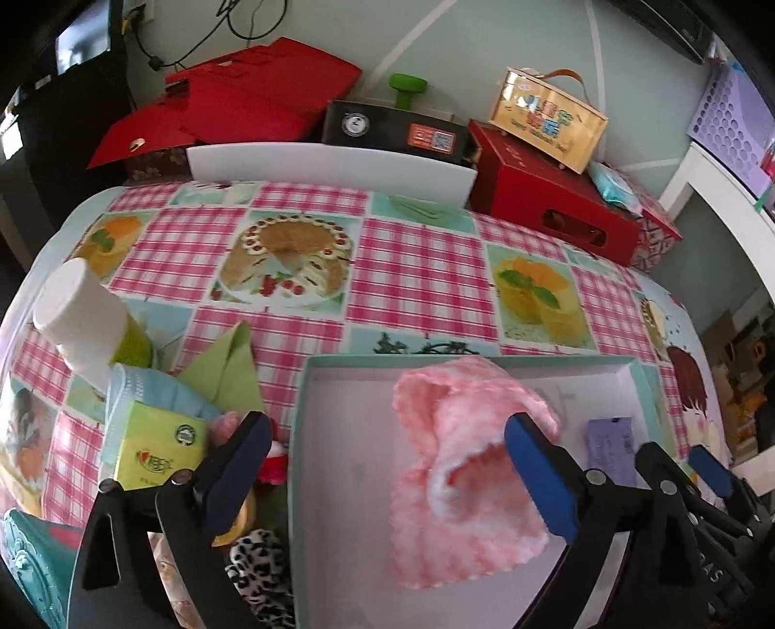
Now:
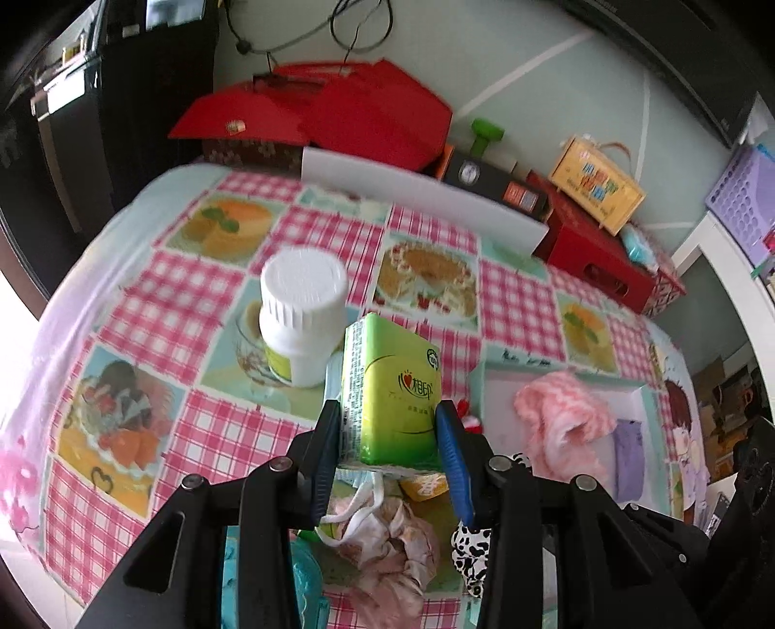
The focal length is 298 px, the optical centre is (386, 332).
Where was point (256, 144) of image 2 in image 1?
[167, 154]
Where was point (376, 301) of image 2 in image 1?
[213, 295]
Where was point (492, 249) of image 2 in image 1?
[388, 204]
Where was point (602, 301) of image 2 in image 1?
[566, 252]
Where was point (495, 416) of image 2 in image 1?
[343, 435]
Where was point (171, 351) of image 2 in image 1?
[51, 375]
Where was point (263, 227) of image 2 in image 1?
[132, 238]
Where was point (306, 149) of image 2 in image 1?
[190, 148]
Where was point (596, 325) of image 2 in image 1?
[554, 283]
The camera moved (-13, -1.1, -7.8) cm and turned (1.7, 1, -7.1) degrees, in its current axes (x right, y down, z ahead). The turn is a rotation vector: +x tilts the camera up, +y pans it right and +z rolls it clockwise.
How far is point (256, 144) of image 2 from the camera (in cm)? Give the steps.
Same point in image 1: (167, 154)
Lens distortion: too large to triangulate
Estimated depth ~ 46.8 cm
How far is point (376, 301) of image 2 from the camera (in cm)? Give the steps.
Same point in image 1: (213, 295)
Lens distortion: too large to triangulate
Estimated depth ~ 28.7 cm
